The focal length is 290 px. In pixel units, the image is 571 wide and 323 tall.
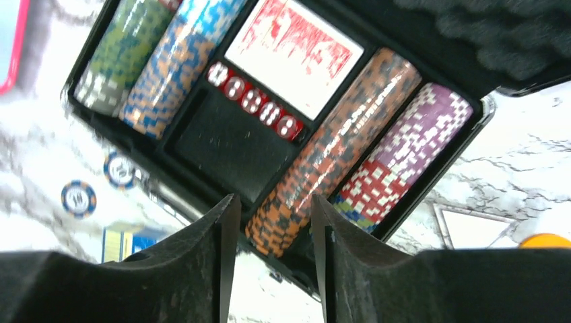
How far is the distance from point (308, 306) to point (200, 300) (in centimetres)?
23.9

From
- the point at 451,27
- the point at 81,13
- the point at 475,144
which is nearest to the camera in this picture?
the point at 451,27

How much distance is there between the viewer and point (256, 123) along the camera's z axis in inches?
9.56

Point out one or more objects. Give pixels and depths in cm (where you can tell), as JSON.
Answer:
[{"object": "white card", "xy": [471, 229], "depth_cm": 24.6}, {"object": "orange button", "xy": [545, 240]}]

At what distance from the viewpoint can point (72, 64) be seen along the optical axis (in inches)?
11.23

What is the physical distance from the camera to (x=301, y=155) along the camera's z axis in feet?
0.749

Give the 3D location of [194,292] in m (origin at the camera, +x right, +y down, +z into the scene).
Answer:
(-0.023, 0.031, 0.071)

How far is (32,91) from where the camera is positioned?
0.295 metres

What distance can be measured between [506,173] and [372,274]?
26.3 centimetres

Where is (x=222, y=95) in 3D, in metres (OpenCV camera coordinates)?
(-0.054, -0.056, 0.242)

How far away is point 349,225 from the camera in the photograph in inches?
3.94

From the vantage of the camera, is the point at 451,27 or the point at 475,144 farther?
the point at 475,144

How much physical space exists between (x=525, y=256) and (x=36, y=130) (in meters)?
0.396

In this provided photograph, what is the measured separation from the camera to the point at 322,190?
222 mm

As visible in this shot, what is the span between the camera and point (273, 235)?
0.229 m

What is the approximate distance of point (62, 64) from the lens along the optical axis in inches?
11.29

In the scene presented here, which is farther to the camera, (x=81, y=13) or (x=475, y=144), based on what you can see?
(x=81, y=13)

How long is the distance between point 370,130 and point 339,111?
26mm
